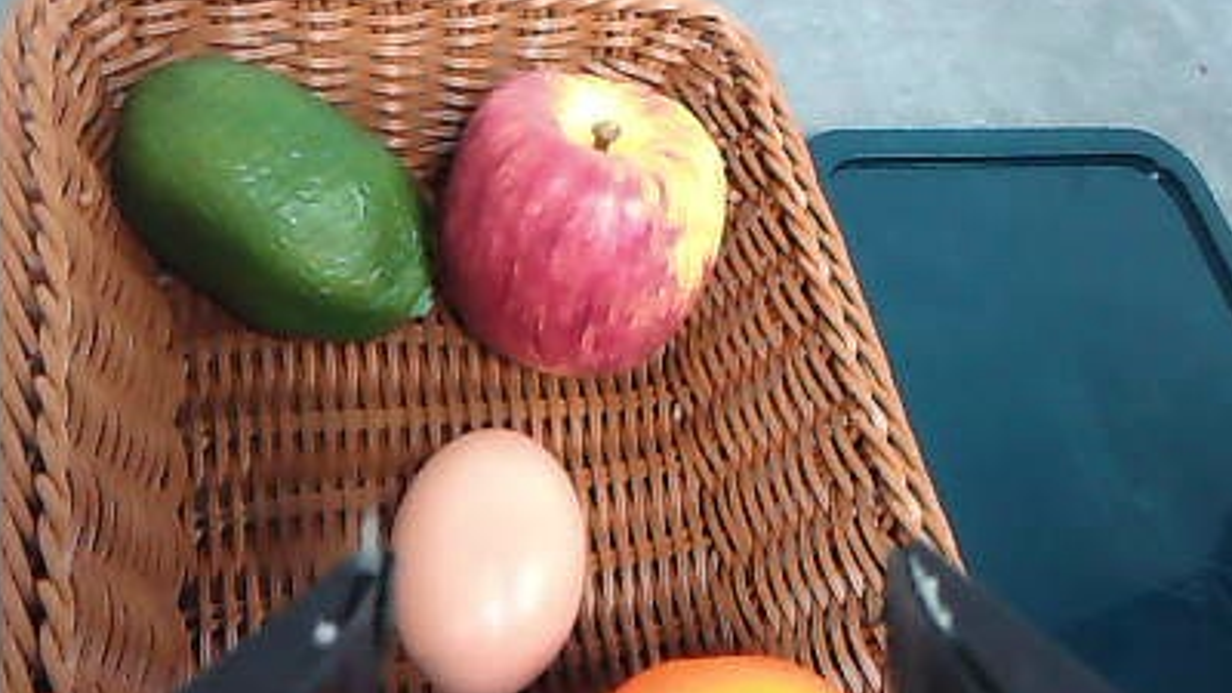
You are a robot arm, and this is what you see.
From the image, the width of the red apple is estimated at 69 mm.
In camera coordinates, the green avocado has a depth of 322 mm.
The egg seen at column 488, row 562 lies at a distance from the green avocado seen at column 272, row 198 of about 97 mm.
